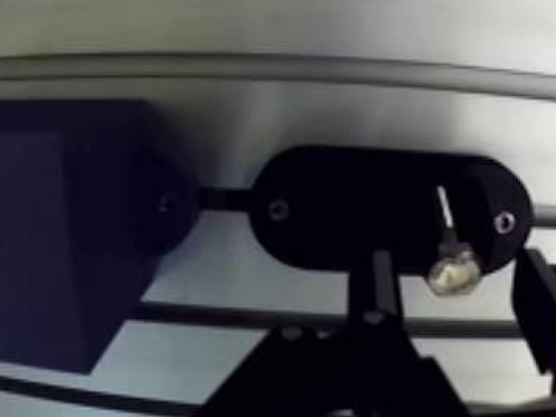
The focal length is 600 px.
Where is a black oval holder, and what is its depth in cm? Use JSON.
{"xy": [333, 210], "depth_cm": 21.0}
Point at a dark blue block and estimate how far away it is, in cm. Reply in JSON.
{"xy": [25, 220], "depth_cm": 14.8}
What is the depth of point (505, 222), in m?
0.215
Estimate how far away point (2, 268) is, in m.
0.153
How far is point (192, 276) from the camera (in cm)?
23.1
